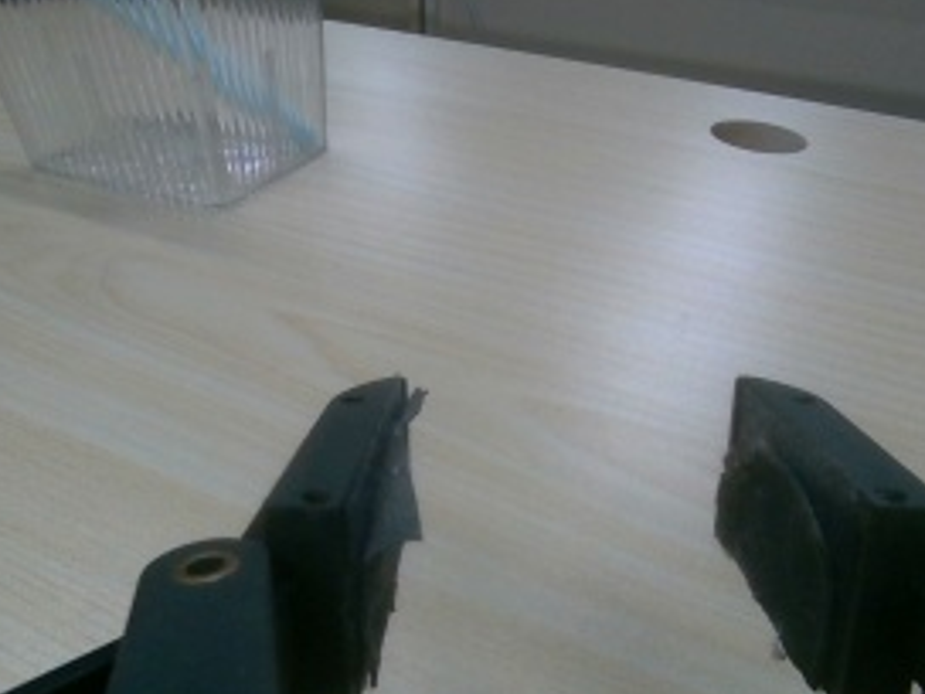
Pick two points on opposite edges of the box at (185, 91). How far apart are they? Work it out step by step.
Physical span ≈ 12.4 cm
Opposite edges: (1, 91), (324, 91)
Apparent span = 324 − 1 = 323 px
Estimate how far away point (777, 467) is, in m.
0.08
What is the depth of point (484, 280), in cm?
25.2
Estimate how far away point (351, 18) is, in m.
1.73
